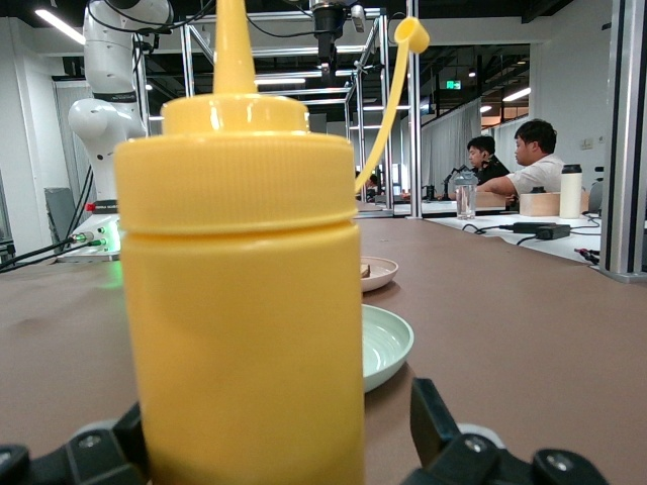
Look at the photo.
Work out whether the yellow squeeze bottle seen at [243, 303] or the spot at pixel [117, 319] is the more distant one. Reply in plain English.
In this photo, of the yellow squeeze bottle seen at [243, 303] and the spot at pixel [117, 319], the more distant one is the spot at pixel [117, 319].

I need to know if the spot at pixel [551, 168] is closer than 60 inches to the camera.
no

Which one's further back, the spot at pixel [124, 457] or the spot at pixel [11, 282]? Reply in plain English.
Ranking the spot at pixel [124, 457] and the spot at pixel [11, 282] by depth, the farther comes out as the spot at pixel [11, 282].

What depth does the camera see the spot at pixel [185, 308] at? Reply in plain English.
The spot at pixel [185, 308] is at a depth of 3.3 inches.

Find the depth of the spot at pixel [629, 360]. Reply in plain English.
The spot at pixel [629, 360] has a depth from the camera of 12.7 inches.

What's the camera depth reading for the spot at pixel [613, 173]? Reply in plain English.
The spot at pixel [613, 173] sits 22.3 inches from the camera.

